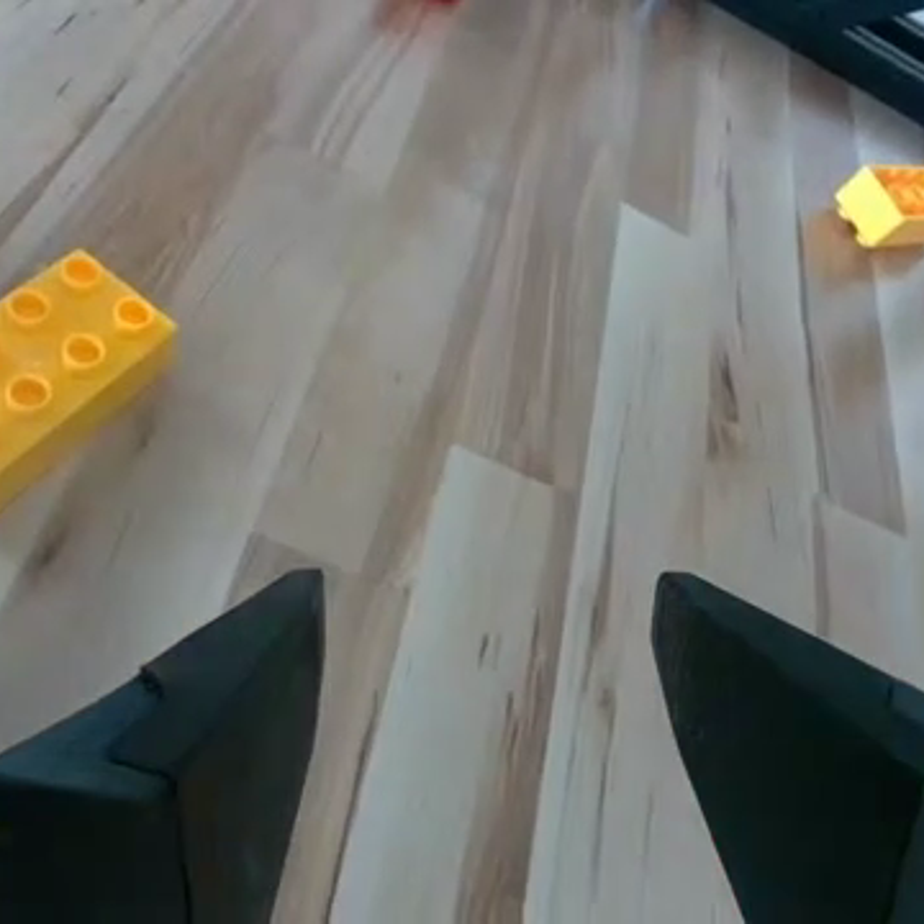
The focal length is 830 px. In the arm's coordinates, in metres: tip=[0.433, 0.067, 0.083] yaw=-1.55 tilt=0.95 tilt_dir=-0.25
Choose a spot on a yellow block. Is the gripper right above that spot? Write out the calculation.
Yellow block: at (14, 381)
Going straight down, the gripper lands at: (324, 766)
Error right in the picture ~ -0.080 m
Error up in the picture ~ 0.068 m
Picture right, in the arm's axes = (cos(yaw), sin(yaw)) = (cos(-1.55), sin(-1.55)) = (0.021, -1.000)
Picture up, in the arm's axes = (-sin(yaw), cos(yaw)) = (1.000, 0.021)
Move = error right * picture right + error up * picture up = -0.080 * (0.021, -1.000) + 0.068 * (1.000, 0.021) = (0.066, 0.081) m
New position = tip + move = (0.433, 0.067) + (0.066, 0.081) = (0.499, 0.148) m
Distance to move = sqrt(0.066**2 + 0.081**2) = 0.104 m
Lined up (within 0.02 m)? 0.104 >= 0.02, so no
